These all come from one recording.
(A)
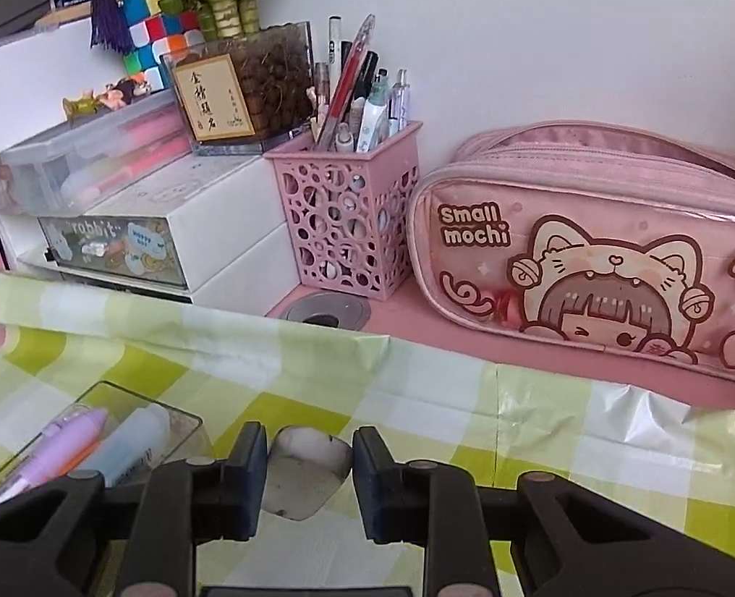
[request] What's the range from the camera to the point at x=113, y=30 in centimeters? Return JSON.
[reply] {"answer_cm": 31.2}
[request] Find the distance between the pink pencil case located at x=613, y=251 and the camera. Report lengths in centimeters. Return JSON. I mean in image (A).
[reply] {"answer_cm": 23.0}
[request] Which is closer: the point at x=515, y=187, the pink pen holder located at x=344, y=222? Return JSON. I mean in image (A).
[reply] {"answer": "point at x=515, y=187"}
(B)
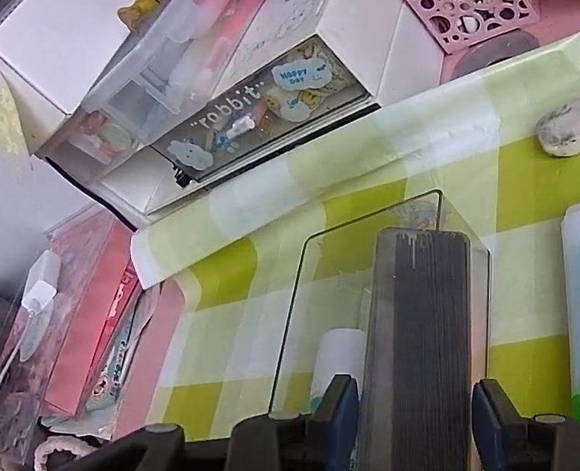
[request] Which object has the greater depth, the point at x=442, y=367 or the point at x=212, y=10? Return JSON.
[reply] {"answer": "point at x=212, y=10"}
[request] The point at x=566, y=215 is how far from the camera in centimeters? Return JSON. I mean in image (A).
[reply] {"answer_cm": 23.3}
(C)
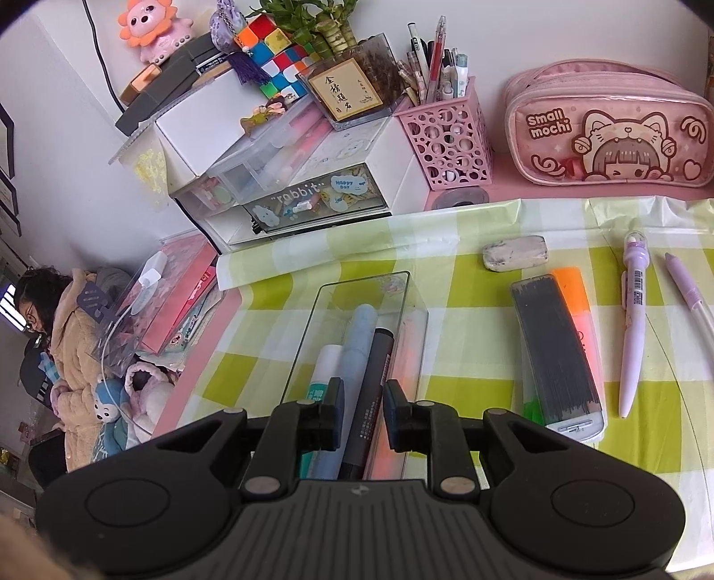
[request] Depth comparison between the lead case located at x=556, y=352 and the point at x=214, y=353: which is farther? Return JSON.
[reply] {"answer": "point at x=214, y=353"}
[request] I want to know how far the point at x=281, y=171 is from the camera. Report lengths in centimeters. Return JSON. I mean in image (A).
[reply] {"answer_cm": 32.7}
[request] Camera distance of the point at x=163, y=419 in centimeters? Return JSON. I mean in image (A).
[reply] {"answer_cm": 19.7}
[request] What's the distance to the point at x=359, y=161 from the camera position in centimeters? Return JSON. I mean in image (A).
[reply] {"answer_cm": 29.7}
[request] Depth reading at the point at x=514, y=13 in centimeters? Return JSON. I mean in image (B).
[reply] {"answer_cm": 29.7}
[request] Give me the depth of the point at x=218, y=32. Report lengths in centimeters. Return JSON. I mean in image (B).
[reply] {"answer_cm": 31.1}
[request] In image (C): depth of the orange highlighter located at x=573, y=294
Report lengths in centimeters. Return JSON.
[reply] {"answer_cm": 17.8}
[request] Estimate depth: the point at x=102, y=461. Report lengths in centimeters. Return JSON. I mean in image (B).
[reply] {"answer_cm": 7.8}
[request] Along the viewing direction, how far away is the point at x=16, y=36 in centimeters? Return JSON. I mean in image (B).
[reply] {"answer_cm": 27.0}
